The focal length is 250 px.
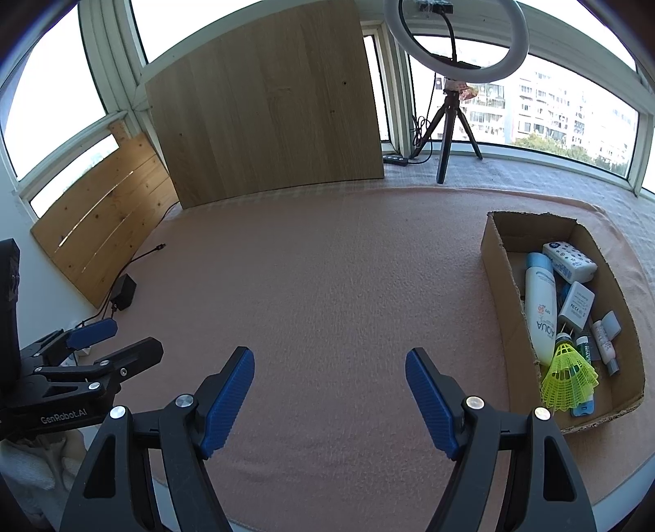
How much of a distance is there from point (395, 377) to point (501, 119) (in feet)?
2.18

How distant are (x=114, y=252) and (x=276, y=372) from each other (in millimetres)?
566

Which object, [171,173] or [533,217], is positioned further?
[171,173]

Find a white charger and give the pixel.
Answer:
(577, 305)

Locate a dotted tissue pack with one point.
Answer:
(569, 256)

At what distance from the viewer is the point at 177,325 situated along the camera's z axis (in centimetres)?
33.5

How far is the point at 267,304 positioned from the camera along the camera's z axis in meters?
0.32

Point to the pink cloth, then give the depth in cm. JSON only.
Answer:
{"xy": [328, 266], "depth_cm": 34.5}

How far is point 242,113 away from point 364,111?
10.10 inches

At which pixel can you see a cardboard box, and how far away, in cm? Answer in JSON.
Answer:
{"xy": [502, 282], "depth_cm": 22.3}

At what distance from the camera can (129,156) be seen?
1.575 ft

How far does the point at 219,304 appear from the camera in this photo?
34.3 centimetres

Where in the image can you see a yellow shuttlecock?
[569,379]

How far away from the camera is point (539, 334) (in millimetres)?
177

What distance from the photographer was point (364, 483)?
0.17 meters

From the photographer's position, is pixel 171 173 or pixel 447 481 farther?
pixel 171 173

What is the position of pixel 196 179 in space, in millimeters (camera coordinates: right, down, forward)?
(-342, -272, 551)

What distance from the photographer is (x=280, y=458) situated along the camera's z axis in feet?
0.65

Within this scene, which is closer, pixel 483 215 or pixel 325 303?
pixel 325 303

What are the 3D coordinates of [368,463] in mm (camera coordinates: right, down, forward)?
(35, 158, 181)

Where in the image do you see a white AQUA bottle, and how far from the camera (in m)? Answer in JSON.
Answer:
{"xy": [540, 307], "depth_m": 0.190}

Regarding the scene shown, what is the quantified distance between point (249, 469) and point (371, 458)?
12.0 cm

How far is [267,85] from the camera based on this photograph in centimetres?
38.2
